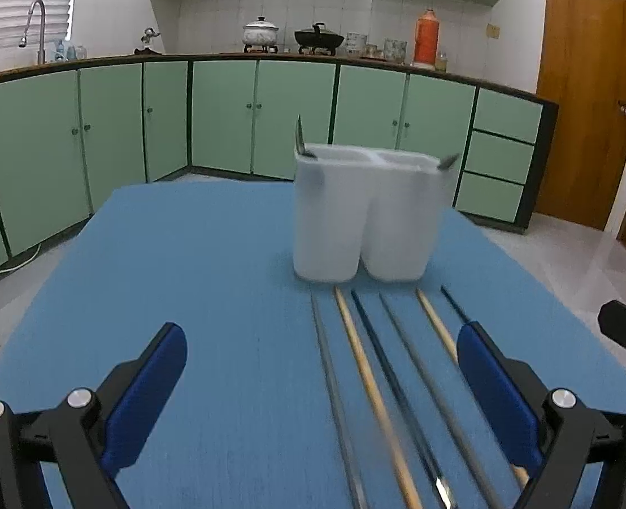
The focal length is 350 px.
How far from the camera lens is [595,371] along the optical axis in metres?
0.236

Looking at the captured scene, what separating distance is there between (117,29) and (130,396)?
2.525 metres

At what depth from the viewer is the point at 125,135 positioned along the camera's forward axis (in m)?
1.509

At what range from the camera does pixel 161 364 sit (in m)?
0.089

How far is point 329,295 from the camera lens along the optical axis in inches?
12.96

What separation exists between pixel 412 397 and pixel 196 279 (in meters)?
0.227

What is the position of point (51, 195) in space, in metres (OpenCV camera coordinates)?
(-1.116, -0.232, 1.158)

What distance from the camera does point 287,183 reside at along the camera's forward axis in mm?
594

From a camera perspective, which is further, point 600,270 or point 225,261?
point 600,270

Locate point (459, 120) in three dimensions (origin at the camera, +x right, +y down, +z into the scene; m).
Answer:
(0.752, -0.683, 1.581)

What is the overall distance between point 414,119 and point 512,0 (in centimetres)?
123.3

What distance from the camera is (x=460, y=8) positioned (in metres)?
1.690

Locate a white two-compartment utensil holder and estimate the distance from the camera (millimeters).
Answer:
(364, 214), 320 millimeters

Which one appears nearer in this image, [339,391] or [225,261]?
[339,391]

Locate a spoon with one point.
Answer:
(300,142)

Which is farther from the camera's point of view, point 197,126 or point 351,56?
point 197,126

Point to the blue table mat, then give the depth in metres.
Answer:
(207,314), 0.288 metres

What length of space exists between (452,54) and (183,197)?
2123 millimetres

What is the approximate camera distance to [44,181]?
1103mm

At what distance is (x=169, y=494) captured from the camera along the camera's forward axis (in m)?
0.150
